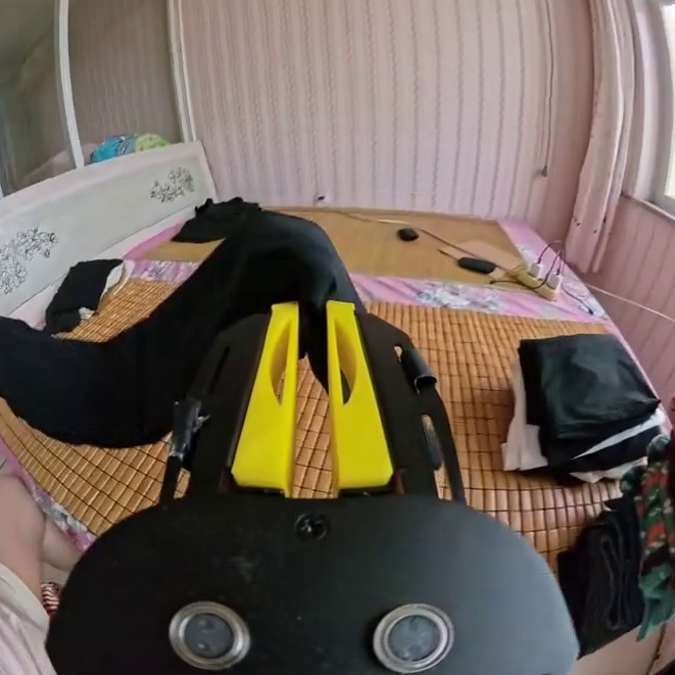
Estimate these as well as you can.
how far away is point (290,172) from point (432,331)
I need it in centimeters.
Just about 151.1 centimeters.
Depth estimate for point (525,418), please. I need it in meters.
About 0.494 meters from the camera.
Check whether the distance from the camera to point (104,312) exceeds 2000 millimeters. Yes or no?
no
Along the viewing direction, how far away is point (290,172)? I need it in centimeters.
That's 168.3 centimeters.
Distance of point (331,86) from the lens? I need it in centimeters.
127.7 centimeters or so.
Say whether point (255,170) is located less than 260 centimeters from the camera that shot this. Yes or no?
yes
